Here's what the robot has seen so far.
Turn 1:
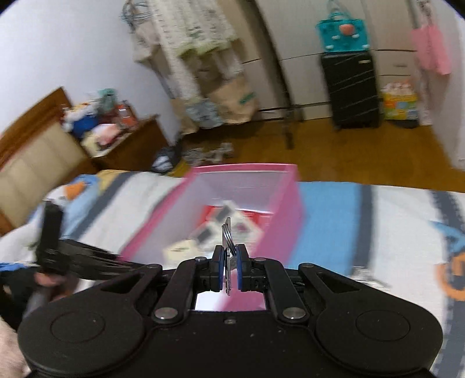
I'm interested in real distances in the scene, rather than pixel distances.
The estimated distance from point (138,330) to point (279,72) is 1.60 m.
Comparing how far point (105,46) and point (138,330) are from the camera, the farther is point (105,46).
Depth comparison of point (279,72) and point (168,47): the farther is point (279,72).
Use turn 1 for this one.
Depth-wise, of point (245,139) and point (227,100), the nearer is point (227,100).
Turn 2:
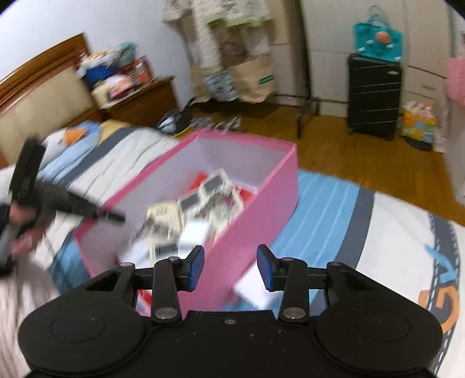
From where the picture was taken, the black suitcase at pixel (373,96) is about 0.94 m away.
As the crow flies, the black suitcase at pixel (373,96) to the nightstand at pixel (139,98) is 1.33 m.
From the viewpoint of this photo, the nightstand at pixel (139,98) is 1.02 m away.
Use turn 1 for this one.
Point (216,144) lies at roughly 1.71 m from the camera.
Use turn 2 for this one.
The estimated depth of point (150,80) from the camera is 1.06 m.
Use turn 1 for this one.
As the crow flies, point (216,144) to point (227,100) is 0.44 m.
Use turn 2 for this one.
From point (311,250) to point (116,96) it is 1.15 m.
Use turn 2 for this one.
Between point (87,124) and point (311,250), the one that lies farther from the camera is point (87,124).
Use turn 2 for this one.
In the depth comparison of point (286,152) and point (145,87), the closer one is point (286,152).
